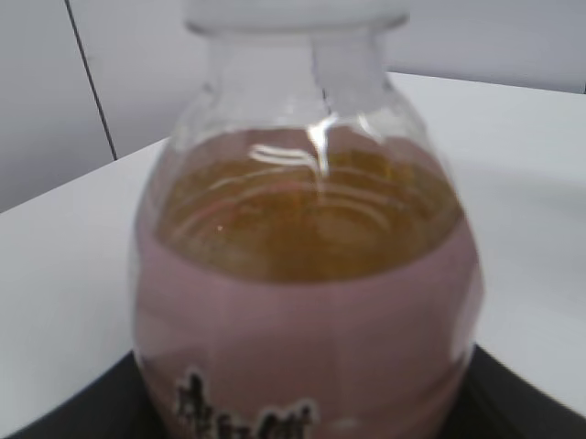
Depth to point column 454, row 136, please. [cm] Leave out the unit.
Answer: 45
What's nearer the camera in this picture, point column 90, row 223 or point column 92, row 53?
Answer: point column 90, row 223
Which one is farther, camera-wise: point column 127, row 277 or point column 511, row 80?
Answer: point column 511, row 80
